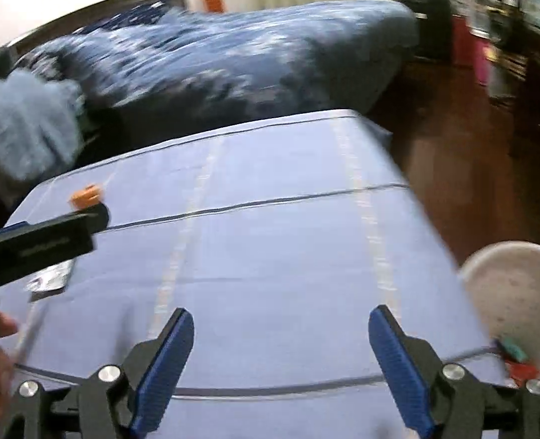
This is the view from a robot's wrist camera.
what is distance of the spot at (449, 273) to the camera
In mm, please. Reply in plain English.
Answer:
Its depth is about 185 mm.
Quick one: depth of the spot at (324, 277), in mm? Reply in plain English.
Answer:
It's about 206 mm away.
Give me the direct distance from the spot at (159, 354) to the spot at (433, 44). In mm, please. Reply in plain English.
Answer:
2848 mm or so.
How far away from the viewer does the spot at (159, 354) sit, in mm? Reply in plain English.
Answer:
82 mm from the camera.
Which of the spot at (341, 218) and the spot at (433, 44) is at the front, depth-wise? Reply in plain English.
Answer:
The spot at (341, 218), I think.
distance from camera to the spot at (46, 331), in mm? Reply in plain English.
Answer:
The spot at (46, 331) sits about 207 mm away.
